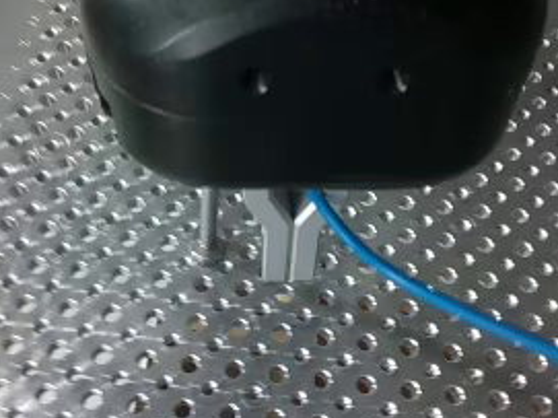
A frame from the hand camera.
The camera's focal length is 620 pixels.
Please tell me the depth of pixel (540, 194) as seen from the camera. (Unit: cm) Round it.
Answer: About 35 centimetres
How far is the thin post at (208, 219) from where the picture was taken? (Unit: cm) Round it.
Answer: About 28 centimetres
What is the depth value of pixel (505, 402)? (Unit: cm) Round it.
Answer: About 29 centimetres
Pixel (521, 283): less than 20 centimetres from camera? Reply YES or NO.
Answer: NO
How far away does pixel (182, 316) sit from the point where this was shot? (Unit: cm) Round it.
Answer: About 29 centimetres
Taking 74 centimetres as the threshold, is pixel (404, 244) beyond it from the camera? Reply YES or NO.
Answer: NO
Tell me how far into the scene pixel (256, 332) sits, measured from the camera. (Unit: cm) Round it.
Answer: About 29 centimetres
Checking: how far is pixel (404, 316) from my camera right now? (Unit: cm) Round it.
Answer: About 30 centimetres
